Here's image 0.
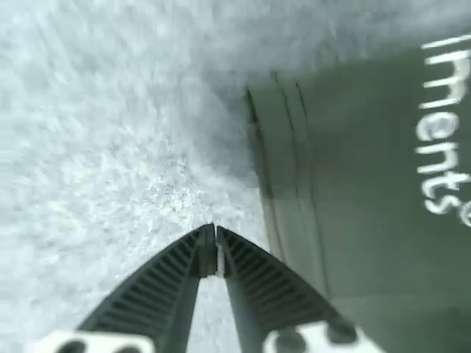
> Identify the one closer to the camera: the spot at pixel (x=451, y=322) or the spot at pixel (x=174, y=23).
spot at pixel (x=174, y=23)
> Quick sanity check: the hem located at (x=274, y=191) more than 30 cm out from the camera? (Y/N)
N
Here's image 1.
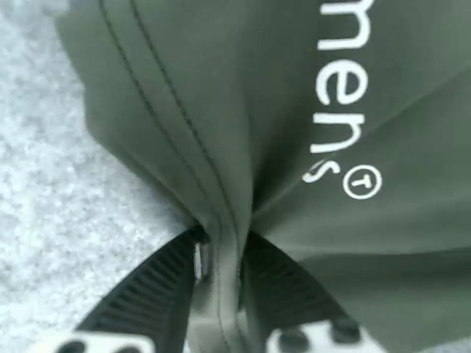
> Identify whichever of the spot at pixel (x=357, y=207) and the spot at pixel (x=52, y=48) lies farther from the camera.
spot at pixel (x=357, y=207)
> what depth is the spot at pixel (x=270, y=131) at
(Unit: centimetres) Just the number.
9.5
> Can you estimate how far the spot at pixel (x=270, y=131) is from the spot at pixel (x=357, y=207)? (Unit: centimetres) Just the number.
4.1
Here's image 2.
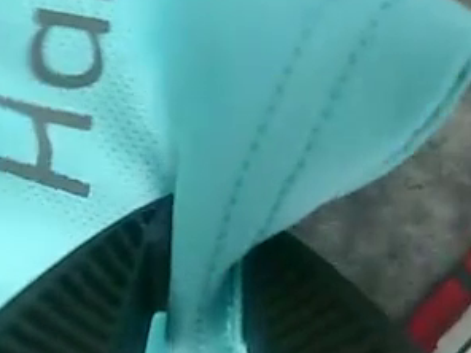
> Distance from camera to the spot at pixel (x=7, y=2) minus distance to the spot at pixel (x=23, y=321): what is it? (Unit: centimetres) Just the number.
2.9
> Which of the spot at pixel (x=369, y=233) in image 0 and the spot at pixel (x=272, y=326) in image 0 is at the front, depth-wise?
spot at pixel (x=272, y=326) in image 0
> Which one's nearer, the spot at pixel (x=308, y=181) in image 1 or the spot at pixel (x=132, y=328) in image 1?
spot at pixel (x=132, y=328) in image 1
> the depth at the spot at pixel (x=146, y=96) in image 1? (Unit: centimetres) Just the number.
8.5
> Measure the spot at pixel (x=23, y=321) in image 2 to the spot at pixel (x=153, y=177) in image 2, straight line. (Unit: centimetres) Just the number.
4.5
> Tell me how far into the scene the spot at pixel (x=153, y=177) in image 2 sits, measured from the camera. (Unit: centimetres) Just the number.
13.7
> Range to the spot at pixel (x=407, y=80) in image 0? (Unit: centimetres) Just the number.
13.4
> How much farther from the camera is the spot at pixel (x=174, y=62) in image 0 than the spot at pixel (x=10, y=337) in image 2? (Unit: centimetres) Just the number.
4.3
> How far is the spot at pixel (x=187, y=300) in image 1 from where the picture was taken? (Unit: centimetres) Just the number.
10.4
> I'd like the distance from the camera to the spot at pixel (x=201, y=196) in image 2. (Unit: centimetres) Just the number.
12.7
